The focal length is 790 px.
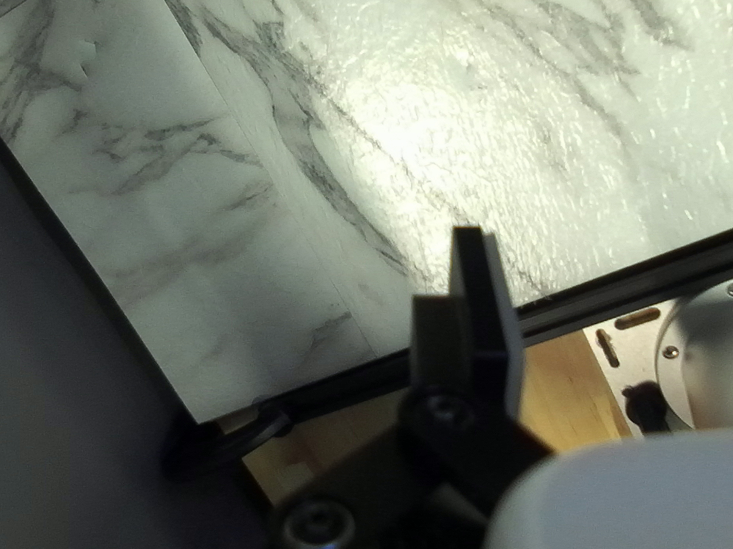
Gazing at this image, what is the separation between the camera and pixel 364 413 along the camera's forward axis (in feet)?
1.892

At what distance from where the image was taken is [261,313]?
55.3cm

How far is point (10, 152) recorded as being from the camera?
21.31 inches

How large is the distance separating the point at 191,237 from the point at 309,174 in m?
0.098

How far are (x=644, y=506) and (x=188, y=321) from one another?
52.2 cm

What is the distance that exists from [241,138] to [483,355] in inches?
16.31

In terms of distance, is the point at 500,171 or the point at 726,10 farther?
the point at 500,171

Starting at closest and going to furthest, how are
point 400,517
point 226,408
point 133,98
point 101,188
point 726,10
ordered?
point 400,517 < point 726,10 < point 133,98 < point 101,188 < point 226,408

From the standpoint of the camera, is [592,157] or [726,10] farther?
[592,157]

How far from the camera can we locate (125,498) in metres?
0.549

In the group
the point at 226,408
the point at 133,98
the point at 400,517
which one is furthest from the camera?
the point at 226,408

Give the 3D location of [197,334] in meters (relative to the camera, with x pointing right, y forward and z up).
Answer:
(-0.121, 0.573, -0.043)

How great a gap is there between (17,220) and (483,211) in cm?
31.6

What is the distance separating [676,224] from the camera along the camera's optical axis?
463mm

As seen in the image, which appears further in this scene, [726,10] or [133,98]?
[133,98]

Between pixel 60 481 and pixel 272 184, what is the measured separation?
23.1 cm

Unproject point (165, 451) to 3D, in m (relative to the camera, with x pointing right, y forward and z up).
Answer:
(-0.150, 0.597, -0.132)

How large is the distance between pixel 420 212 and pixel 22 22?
0.274 m

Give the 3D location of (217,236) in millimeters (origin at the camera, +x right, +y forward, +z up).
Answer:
(-99, 533, 26)

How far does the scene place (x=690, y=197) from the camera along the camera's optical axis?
0.453 m

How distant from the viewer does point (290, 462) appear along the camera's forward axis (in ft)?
2.025

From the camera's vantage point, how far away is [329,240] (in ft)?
1.696

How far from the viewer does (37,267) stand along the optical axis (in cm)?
54.9
